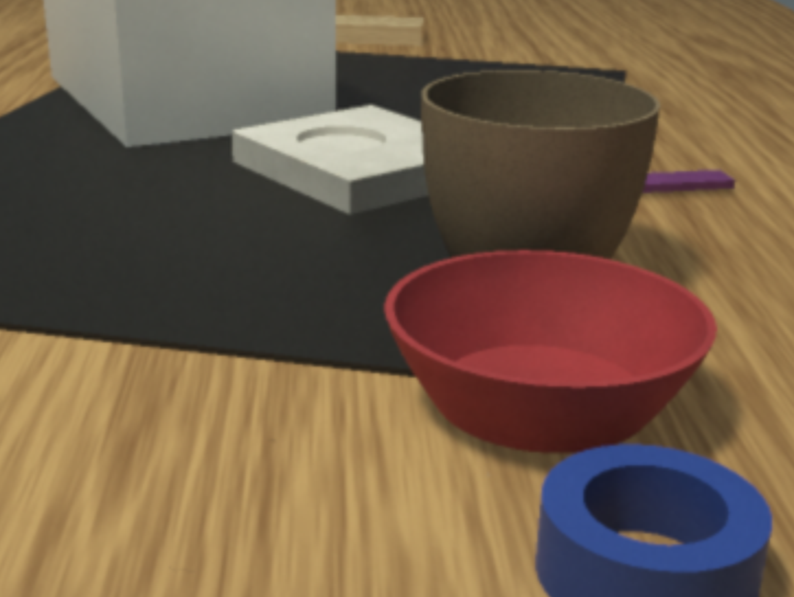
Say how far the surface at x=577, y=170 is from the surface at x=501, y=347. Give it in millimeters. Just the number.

62

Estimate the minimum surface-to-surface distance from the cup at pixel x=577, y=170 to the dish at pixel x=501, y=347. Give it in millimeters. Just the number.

16

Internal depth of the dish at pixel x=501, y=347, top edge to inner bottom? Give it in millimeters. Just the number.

25

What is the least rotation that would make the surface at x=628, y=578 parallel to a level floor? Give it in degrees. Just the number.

89

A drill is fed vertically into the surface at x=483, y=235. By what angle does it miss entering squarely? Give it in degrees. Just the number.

74

